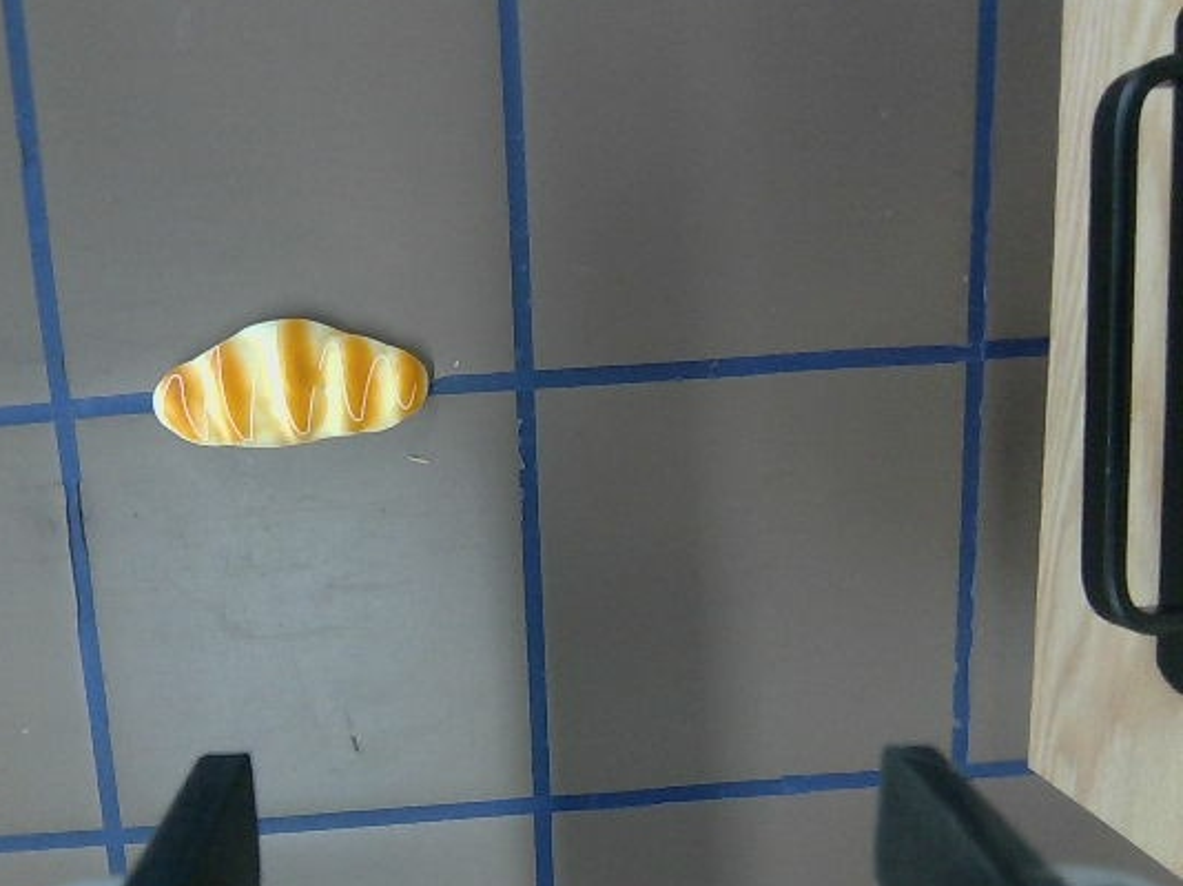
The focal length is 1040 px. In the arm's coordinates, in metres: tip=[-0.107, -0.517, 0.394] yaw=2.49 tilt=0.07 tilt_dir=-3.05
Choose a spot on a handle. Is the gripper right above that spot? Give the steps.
Handle: at (1117, 346)
Going straight down, the gripper lands at: (494, 470)
Offset right in the picture ≈ 0.186 m
Offset up in the picture ≈ 0.061 m
Picture right, in the arm's axes = (cos(yaw), sin(yaw)) = (cos(2.49), sin(2.49)) = (-0.795, 0.606)
Picture up, in the arm's axes = (-sin(yaw), cos(yaw)) = (-0.606, -0.795)
Move = offset right × picture right + offset up × picture up = 0.186 × (-0.795, 0.606) + 0.061 × (-0.606, -0.795) = (-0.185, 0.064) m
Target = tip + move = (-0.107, -0.517) + (-0.185, 0.064) = (-0.292, -0.453) m
Distance to move = √((-0.185)² + 0.064²) = 0.196 m
Lined up (within 0.02 m)? 0.196 ≥ 0.02, so no
